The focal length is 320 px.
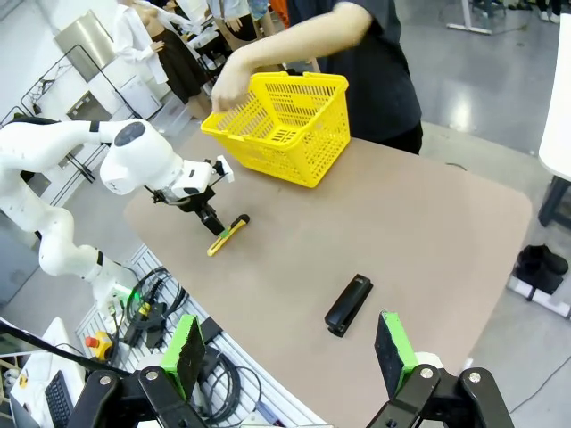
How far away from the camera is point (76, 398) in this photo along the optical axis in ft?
2.669

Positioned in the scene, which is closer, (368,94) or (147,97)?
(368,94)

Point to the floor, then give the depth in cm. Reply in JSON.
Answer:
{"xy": [464, 111], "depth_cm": 200.1}

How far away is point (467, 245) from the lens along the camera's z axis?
56.1 cm

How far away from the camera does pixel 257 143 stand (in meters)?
0.699

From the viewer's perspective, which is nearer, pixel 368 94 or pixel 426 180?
pixel 426 180

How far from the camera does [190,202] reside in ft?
2.213

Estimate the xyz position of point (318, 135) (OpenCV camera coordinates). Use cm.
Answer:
(7.4, -19.8, 70.7)

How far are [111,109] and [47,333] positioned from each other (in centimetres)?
383.8

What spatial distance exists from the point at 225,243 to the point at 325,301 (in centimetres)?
32.4

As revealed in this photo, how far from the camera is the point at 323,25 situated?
581 millimetres

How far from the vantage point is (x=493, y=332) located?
1166mm

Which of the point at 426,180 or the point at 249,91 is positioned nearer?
the point at 426,180

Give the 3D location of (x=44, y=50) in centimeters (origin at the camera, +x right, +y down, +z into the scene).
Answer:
(-318.6, -229.5, 293.9)

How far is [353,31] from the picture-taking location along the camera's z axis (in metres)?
0.595

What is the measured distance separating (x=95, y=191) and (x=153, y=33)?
2274mm

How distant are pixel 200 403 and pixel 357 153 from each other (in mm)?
752

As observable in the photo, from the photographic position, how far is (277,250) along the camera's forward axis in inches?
29.26
